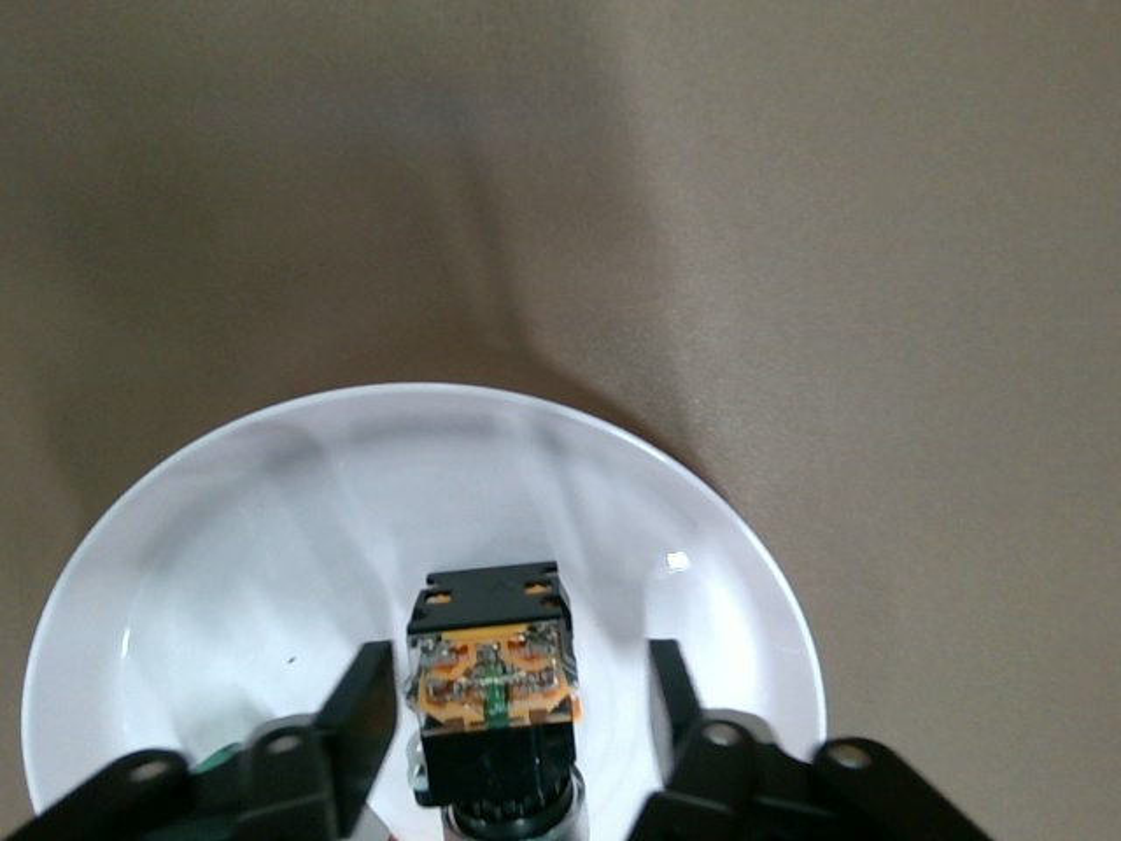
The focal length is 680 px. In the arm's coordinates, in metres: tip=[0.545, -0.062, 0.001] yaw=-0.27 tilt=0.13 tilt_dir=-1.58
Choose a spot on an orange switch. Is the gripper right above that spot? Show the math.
Orange switch: pixel (496, 675)
Where the gripper would land: (520, 670)
Offset right in the picture: about -0.004 m
Offset up in the picture: about 0.013 m
Picture right, in the arm's axes = (cos(yaw), sin(yaw)) = (cos(-0.27), sin(-0.27)) = (0.964, -0.267)
Picture up, in the arm's axes = (-sin(yaw), cos(yaw)) = (0.267, 0.964)
Move = offset right * picture right + offset up * picture up = -0.004 * (0.964, -0.267) + 0.013 * (0.267, 0.964) = (0.000, 0.014) m
Goal = tip + move = (0.545, -0.062) + (0.000, 0.014) = (0.545, -0.048) m
Distance to move = sqrt(0.000^2 + 0.014^2) = 0.014 m
Lined up (within 0.02 m)? 0.014 < 0.02, so yes
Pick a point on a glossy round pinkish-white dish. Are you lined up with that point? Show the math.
Glossy round pinkish-white dish: pixel (226, 561)
Where the gripper would land: (520, 670)
Offset right in the picture: about -0.067 m
Offset up in the picture: about 0.029 m
Picture right, in the arm's axes = (cos(yaw), sin(yaw)) = (cos(-0.27), sin(-0.27)) = (0.964, -0.267)
Picture up, in the arm's axes = (-sin(yaw), cos(yaw)) = (0.267, 0.964)
Move = offset right * picture right + offset up * picture up = -0.067 * (0.964, -0.267) + 0.029 * (0.267, 0.964) = (-0.057, 0.046) m
Goal = tip + move = (0.545, -0.062) + (-0.057, 0.046) = (0.488, -0.016) m
Distance to move = sqrt((-0.057)^2 + 0.046^2) = 0.073 m
Lined up (within 0.02 m)? 0.073 >= 0.02, so no
